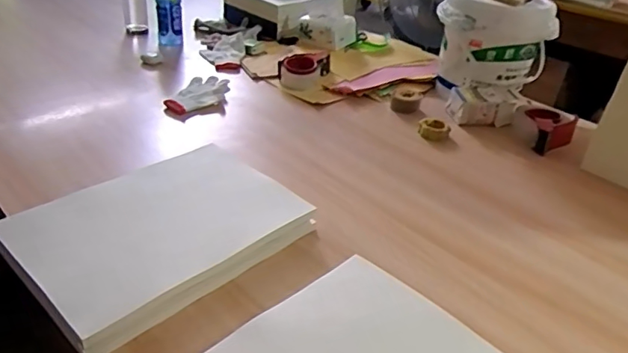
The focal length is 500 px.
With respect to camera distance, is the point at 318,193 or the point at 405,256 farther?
the point at 318,193

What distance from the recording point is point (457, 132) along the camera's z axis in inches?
43.24

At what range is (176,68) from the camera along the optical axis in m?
1.271

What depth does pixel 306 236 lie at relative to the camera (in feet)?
2.509

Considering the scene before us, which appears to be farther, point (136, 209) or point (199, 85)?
point (199, 85)

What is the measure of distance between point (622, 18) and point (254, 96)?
2019 millimetres

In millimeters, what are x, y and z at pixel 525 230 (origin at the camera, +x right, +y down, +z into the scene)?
(348, 89, 827)

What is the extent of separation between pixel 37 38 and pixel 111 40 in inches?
9.11

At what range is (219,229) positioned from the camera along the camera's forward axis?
76.9 cm

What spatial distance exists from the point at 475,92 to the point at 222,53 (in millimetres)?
660

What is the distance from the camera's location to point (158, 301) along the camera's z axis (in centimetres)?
59.4

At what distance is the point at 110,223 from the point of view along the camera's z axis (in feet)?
2.460

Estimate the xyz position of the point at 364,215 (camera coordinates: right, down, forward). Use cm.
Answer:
(8.4, 6.4, 83.6)

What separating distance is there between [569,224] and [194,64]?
96.1cm

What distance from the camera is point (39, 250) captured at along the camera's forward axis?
2.358 feet

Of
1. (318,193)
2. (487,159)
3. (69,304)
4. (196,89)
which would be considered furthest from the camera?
(196,89)

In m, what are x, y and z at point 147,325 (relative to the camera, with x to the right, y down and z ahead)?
(-0.195, 0.175, 0.589)

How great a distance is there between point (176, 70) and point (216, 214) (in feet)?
1.985

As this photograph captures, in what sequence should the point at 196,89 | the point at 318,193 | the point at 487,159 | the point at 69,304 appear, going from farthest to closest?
the point at 196,89 → the point at 487,159 → the point at 318,193 → the point at 69,304

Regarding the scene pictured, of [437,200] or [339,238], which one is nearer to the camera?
[339,238]

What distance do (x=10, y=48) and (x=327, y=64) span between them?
922 mm

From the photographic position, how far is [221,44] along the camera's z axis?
4.534ft

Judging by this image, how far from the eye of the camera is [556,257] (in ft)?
2.555
